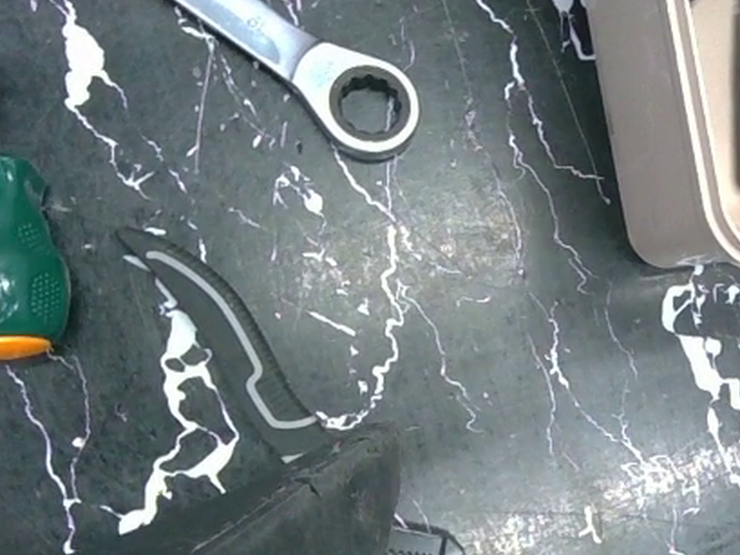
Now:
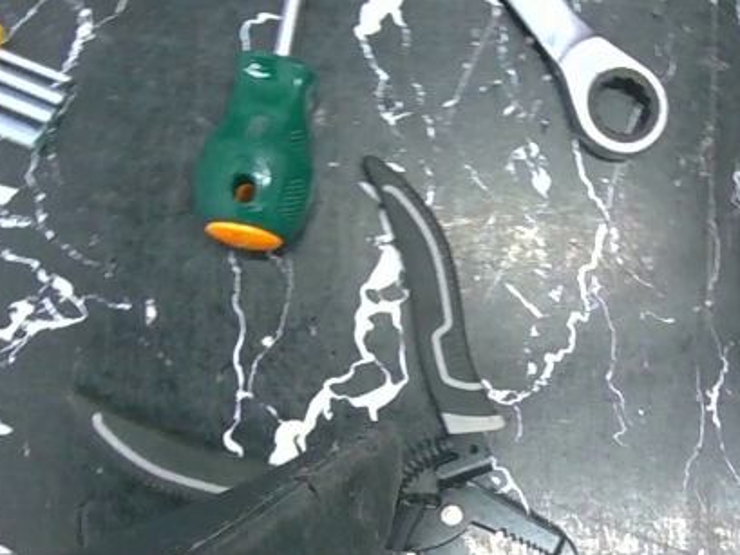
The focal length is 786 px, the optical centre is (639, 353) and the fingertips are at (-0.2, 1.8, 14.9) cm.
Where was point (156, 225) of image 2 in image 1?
out of view
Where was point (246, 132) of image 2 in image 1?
out of view
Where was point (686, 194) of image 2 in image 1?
[465, 172]
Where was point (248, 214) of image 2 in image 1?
out of view
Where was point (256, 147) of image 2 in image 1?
out of view
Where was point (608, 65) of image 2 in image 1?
[342, 68]
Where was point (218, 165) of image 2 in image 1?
out of view
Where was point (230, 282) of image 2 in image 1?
[17, 396]
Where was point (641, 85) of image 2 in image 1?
[383, 79]
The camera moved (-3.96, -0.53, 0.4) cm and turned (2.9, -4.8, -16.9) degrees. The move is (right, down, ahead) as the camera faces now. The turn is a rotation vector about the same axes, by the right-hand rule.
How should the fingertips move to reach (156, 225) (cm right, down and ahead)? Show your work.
In image 1: out of view, so can't triangulate
Depth ≈ 25.7 cm
Right of the camera ≈ -16.0 cm
Down from the camera ≈ -4.2 cm
From the fingertips = (right, down, depth) - fingertips = (-16.0, -4.2, 25.7) - (-0.2, 1.8, 14.9) = (-15.8, -6.0, 10.8) cm
Would closing now pinch that exact spot? no
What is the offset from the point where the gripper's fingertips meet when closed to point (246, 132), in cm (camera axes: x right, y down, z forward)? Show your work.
In image 1: out of view, so can't triangulate
Depth ≈ 23.7 cm
Right of the camera ≈ -12.0 cm
Down from the camera ≈ -6.7 cm
From the fingertips = (right, down, depth) - fingertips = (-12.0, -6.7, 23.7) - (-0.2, 1.8, 14.9) = (-11.8, -8.5, 8.8) cm
Would closing now pinch that exact spot? no
